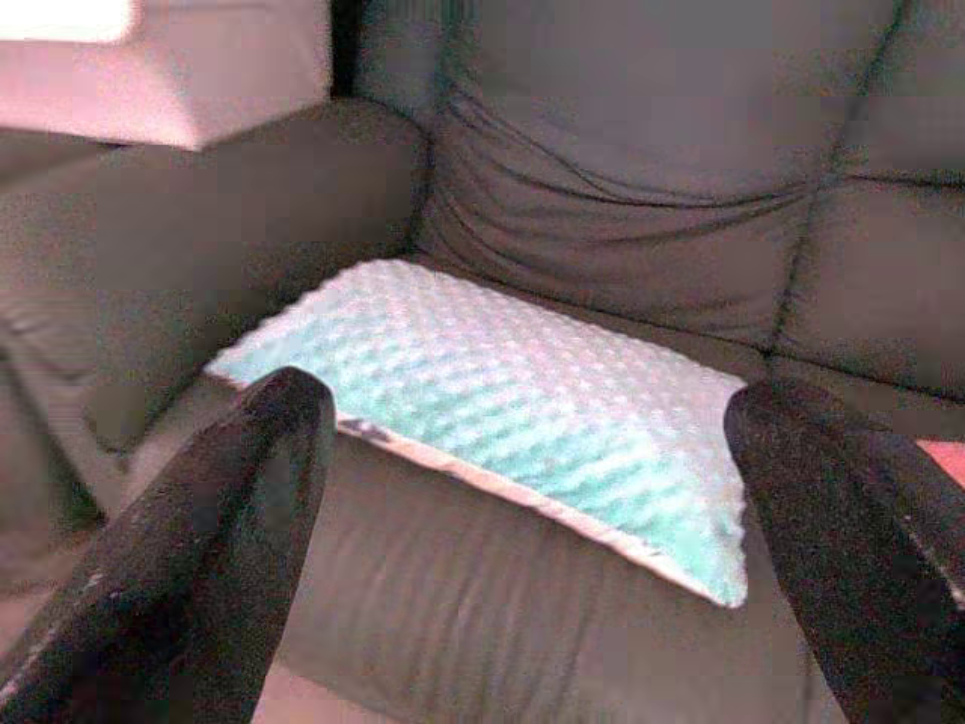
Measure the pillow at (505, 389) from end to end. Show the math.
True span ≈ 38.8 cm
Opposite edges: (303, 297), (742, 497)
Apparent span = √((742 - 303)² + (497 - 297)²) = 482 px
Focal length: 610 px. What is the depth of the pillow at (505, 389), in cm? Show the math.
Depth = focal length × true span / apparent span = 610 × 38.8 / 482 = 49.1 cm
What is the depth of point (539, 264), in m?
0.801
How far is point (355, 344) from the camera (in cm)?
49.4
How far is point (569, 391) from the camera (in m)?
0.466
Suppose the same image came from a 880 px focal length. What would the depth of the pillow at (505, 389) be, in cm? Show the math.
Depth = focal length × true span / apparent span = 880 × 38.8 / 482 = 70.8 cm
